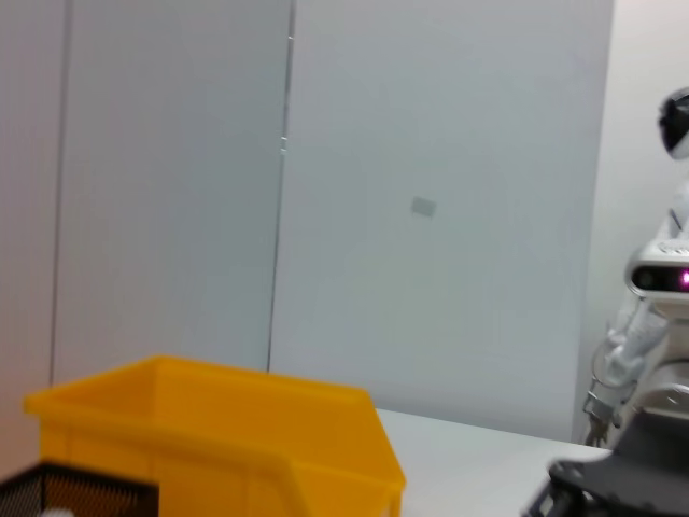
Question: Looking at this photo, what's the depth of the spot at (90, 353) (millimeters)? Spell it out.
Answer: Five hundred sixty-nine millimetres.

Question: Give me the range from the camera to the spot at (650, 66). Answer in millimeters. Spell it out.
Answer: Two thousand two hundred fifty millimetres.

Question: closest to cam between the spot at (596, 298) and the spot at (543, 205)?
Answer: The spot at (543, 205).

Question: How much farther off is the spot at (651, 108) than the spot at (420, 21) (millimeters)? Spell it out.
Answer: One thousand four hundred twenty-four millimetres.

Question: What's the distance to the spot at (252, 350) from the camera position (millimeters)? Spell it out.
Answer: Eight hundred sixty-nine millimetres.

